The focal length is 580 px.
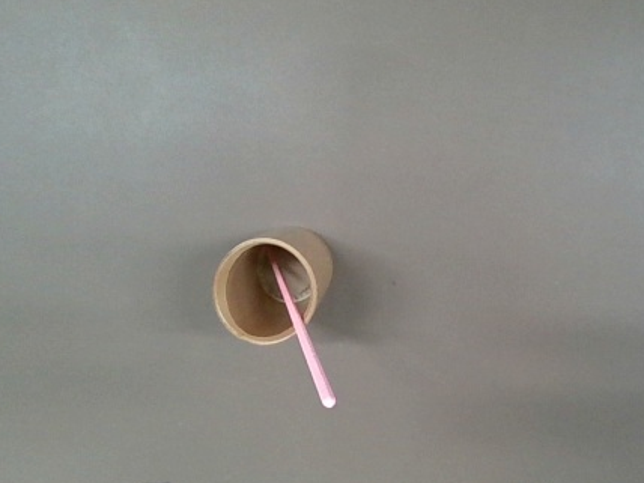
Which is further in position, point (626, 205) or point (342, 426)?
point (342, 426)

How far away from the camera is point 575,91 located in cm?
51.6

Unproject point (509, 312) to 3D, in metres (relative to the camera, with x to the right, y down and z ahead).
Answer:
(0.181, 0.068, 0.544)

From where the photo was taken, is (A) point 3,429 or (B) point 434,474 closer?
(B) point 434,474

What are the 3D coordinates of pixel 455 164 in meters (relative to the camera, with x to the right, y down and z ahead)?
(0.124, -0.071, 0.536)

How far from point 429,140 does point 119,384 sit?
38.9 centimetres

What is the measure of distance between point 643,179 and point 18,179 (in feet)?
1.923

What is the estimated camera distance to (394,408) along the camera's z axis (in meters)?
0.568

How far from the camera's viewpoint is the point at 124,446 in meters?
0.607

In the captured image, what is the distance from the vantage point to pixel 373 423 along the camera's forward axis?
22.54 inches

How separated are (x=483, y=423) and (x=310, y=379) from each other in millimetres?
179

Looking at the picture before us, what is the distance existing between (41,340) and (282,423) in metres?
0.252

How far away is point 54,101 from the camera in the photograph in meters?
0.576

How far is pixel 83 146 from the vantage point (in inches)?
22.72

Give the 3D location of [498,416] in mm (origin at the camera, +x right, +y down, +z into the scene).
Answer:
(177, 175, 556)

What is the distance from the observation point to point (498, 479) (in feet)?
1.848

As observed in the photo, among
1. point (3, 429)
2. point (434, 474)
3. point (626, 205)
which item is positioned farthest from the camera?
point (3, 429)

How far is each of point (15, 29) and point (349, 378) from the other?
44.3 cm

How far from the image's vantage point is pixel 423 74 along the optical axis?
53.1 centimetres

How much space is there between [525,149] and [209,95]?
29.3 centimetres

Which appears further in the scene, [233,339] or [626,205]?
[233,339]

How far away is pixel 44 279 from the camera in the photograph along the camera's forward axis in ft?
1.957

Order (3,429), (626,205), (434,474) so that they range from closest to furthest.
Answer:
(626,205) < (434,474) < (3,429)
